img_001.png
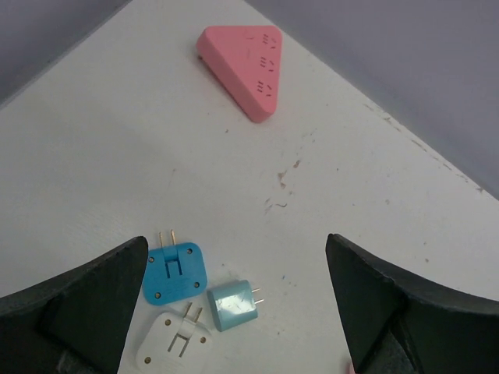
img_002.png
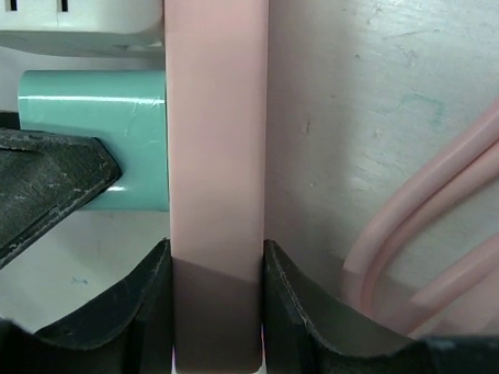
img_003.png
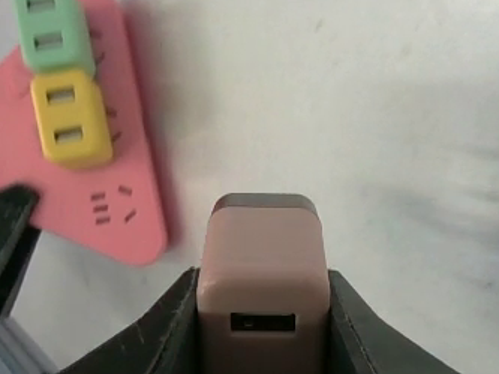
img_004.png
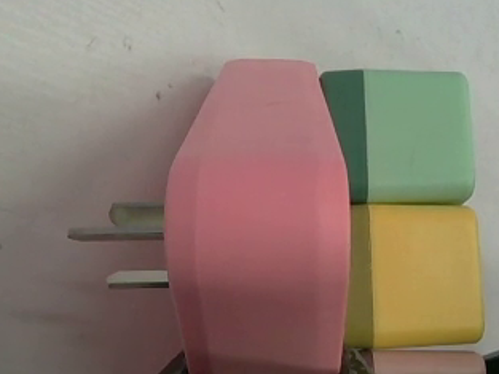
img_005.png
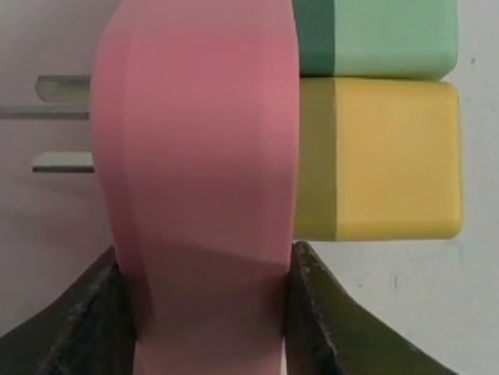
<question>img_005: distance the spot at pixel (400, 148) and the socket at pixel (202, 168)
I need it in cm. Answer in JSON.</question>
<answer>{"answer_cm": 8.0}</answer>
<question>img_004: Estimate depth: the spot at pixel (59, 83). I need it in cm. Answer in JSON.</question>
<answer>{"answer_cm": 18.6}</answer>
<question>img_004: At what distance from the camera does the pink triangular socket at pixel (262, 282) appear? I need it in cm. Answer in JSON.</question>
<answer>{"answer_cm": 10.2}</answer>
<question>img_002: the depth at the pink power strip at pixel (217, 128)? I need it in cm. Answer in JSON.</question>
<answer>{"answer_cm": 11.7}</answer>
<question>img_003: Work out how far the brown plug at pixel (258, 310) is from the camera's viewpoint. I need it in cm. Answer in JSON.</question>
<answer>{"answer_cm": 11.1}</answer>
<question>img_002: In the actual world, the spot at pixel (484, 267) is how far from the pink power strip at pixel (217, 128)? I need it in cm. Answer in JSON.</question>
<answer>{"answer_cm": 8.4}</answer>
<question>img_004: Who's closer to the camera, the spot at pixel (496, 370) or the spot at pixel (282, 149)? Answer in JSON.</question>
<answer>{"answer": "spot at pixel (282, 149)"}</answer>
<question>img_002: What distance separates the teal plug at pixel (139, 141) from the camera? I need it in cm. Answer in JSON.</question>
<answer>{"answer_cm": 12.1}</answer>
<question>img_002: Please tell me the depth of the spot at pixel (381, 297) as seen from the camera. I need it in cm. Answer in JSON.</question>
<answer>{"answer_cm": 14.2}</answer>
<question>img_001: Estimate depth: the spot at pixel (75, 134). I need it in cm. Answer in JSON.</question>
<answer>{"answer_cm": 32.9}</answer>
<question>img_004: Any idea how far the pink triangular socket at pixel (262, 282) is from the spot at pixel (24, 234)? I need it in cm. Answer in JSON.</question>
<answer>{"answer_cm": 9.1}</answer>
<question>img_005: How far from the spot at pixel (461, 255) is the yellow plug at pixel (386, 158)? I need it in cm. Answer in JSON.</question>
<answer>{"answer_cm": 13.3}</answer>
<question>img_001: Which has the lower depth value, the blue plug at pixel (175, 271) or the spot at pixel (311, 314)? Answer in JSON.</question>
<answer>{"answer": "blue plug at pixel (175, 271)"}</answer>
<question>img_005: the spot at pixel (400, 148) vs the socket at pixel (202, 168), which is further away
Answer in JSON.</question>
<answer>{"answer": "spot at pixel (400, 148)"}</answer>
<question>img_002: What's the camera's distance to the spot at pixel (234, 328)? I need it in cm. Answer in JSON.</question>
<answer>{"answer_cm": 12.8}</answer>
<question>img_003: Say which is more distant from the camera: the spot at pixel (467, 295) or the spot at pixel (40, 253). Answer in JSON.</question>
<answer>{"answer": "spot at pixel (40, 253)"}</answer>
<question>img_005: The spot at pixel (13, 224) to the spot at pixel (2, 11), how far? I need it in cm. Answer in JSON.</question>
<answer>{"answer_cm": 5.7}</answer>
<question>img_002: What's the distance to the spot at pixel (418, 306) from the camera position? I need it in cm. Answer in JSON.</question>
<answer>{"answer_cm": 13.6}</answer>
